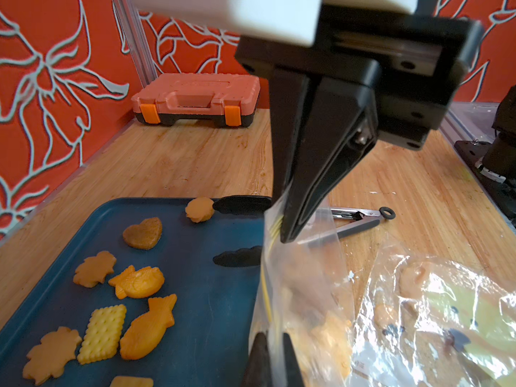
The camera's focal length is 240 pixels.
<question>Which way should you move, and how far in each direction, so you point directly at the dark blue tray seen at (194, 365)?
a: left: 8 cm / up: 14 cm
b: right: 8 cm / up: 14 cm
c: right: 8 cm / down: 14 cm
d: left: 8 cm / down: 14 cm</question>
<answer>d</answer>
<question>If the gripper moves 20 cm in the direction it points, is it still short of the dark blue tray seen at (194, 365), or not?
a: Yes
b: No</question>
<answer>b</answer>
